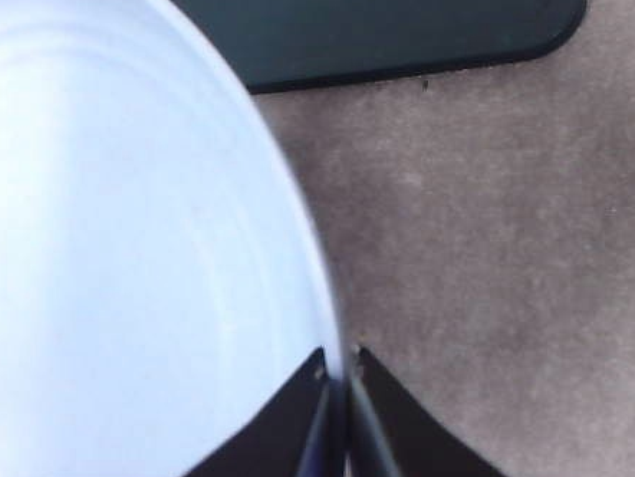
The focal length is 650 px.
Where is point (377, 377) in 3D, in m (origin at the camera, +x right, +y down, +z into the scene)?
(0.011, 0.024, 0.114)

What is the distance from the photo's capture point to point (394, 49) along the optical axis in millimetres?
309

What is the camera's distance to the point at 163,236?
0.168 meters

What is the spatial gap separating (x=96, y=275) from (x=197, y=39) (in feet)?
0.259

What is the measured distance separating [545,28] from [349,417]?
0.216 meters

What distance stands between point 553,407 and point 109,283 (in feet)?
0.546

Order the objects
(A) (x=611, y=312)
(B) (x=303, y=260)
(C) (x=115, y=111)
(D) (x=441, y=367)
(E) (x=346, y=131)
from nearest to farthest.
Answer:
(B) (x=303, y=260), (C) (x=115, y=111), (A) (x=611, y=312), (D) (x=441, y=367), (E) (x=346, y=131)

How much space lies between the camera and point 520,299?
25.7 cm

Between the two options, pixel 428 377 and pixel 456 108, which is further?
pixel 456 108

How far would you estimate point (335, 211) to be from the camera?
0.310 m

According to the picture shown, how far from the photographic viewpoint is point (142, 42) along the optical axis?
0.509 feet

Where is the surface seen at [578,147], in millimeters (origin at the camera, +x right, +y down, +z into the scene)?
(106, -37, 261)

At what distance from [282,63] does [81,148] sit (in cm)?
18.4

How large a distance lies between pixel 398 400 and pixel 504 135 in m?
0.199

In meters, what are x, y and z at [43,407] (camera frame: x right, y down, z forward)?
(-0.079, 0.049, 0.192)

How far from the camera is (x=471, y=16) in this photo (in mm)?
293

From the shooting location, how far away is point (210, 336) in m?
0.165

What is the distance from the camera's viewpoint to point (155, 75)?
0.158 m

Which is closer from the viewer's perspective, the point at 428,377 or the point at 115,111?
the point at 115,111

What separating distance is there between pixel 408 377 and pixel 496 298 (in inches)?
1.96

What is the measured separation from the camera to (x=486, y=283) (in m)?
0.266

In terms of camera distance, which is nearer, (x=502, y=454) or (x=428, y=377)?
(x=502, y=454)

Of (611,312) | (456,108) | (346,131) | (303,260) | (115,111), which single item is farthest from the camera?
(346,131)
